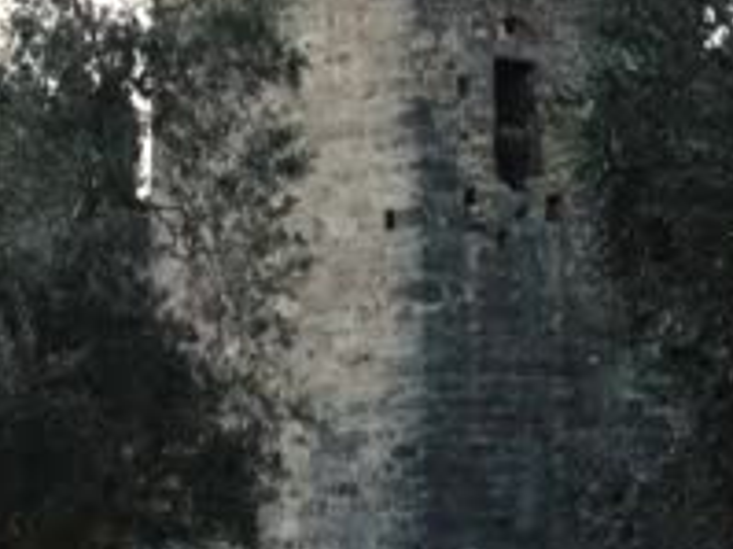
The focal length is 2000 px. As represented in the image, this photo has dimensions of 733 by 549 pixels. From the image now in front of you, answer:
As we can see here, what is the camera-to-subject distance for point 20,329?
13273 millimetres

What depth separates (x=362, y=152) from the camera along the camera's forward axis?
20.0 meters

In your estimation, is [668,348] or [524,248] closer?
[668,348]

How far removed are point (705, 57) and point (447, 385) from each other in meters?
9.53

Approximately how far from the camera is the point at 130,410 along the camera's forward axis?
539 inches

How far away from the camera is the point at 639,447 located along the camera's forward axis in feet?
67.4

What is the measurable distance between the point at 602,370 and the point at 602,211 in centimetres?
938

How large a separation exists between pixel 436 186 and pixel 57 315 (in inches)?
276

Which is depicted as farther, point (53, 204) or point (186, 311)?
point (186, 311)

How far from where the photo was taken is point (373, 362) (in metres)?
19.8

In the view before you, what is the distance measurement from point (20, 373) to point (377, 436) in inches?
279

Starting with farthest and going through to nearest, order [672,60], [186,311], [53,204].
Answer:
1. [186,311]
2. [53,204]
3. [672,60]

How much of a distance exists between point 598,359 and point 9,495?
28.7 feet

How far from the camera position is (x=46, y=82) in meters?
14.4

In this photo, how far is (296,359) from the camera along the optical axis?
20.2 meters

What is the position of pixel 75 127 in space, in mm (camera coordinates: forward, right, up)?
(14282, -2056, 1045)

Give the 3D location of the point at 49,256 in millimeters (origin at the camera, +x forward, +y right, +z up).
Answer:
(13439, -2104, 124)

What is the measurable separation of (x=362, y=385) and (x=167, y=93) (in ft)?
18.8

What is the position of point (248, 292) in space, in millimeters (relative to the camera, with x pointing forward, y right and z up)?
(16048, -938, -147)

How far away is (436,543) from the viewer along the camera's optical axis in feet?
63.8

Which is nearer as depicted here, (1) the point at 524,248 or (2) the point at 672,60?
(2) the point at 672,60

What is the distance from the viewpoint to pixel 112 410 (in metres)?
13.6

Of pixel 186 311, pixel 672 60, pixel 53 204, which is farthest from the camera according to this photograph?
pixel 186 311
